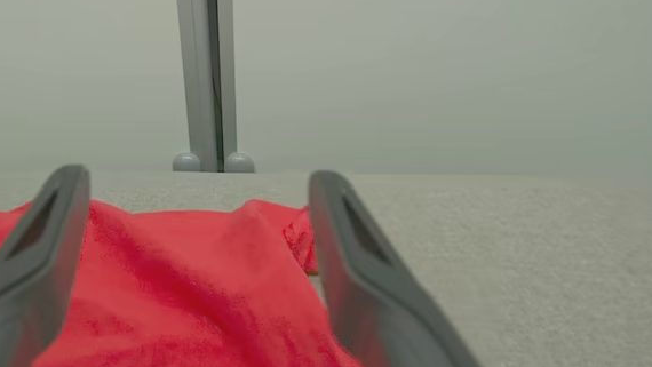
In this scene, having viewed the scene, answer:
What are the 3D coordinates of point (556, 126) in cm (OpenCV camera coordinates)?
(26.5, -6.9, 72.5)

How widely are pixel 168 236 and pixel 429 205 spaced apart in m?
0.185

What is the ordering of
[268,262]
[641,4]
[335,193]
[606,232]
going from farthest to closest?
[641,4] → [606,232] → [268,262] → [335,193]

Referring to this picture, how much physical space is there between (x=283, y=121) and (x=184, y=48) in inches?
6.07

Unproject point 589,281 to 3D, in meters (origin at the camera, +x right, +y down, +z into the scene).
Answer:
(0.139, 0.052, 0.338)

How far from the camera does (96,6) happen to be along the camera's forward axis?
2.061 feet

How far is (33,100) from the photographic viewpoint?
682 millimetres

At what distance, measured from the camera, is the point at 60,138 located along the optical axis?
2.329 ft

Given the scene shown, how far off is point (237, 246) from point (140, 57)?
454 mm

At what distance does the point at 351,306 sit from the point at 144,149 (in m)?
0.682

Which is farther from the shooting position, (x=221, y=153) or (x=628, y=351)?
(x=221, y=153)

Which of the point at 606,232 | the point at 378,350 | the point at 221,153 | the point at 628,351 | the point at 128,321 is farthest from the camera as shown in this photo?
the point at 221,153

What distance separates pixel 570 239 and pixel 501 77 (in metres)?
0.358

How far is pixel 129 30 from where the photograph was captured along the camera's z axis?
64.4 cm

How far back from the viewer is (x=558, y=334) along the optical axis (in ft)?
0.974

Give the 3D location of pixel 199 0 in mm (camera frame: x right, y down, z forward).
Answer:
(-148, -218, 638)

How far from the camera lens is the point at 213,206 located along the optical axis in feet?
1.271

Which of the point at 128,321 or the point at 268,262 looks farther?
the point at 268,262

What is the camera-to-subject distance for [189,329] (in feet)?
0.820

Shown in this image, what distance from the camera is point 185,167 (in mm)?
731

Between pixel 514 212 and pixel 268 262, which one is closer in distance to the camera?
pixel 268 262

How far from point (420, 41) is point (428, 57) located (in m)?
0.022

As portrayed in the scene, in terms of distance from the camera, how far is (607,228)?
39.3 centimetres
